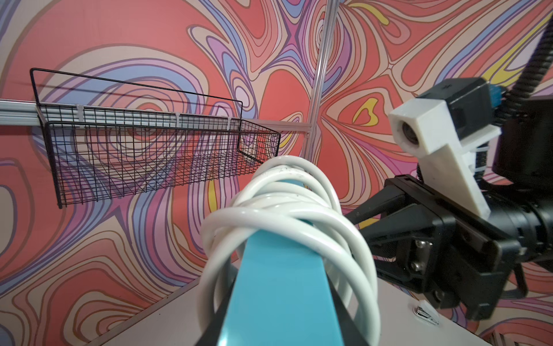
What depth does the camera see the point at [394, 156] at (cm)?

About 68.0 centimeters.

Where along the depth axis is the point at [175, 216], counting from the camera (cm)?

About 52.7 centimeters.

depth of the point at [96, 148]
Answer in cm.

About 36.1 centimeters.

